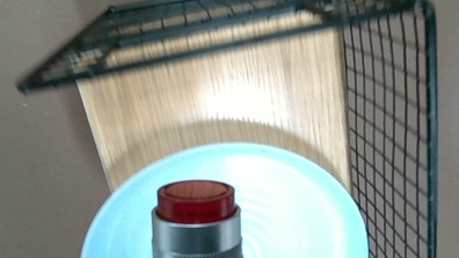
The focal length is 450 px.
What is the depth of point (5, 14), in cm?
37.8
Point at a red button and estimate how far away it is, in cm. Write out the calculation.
Position in the image: (186, 201)
Endpoints: (158, 202), (234, 202)
Size in pixels = 234 - 158 = 76 px
True size ≈ 2.2 cm
Distance from the camera = focal length · true size / size in pixels = 450 · 2.2 / 76 = 13.0 cm
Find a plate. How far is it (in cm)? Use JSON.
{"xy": [304, 236], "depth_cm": 30.1}
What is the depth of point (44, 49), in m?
0.392
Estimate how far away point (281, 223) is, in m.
0.296
